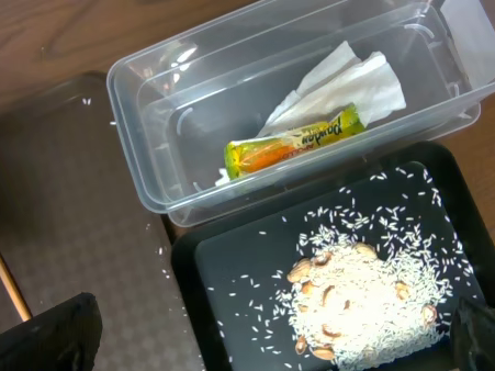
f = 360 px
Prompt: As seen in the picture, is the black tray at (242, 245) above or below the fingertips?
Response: The black tray at (242, 245) appears above the fingertips in the picture.

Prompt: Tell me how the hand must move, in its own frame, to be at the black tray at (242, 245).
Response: In the end effector's own frame, reaching the black tray at (242, 245) takes a move of 3.1 centimetres to the left, 12.1 centimetres down and 23.1 centimetres forward.

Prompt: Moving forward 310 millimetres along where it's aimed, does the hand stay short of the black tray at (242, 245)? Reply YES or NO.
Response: NO

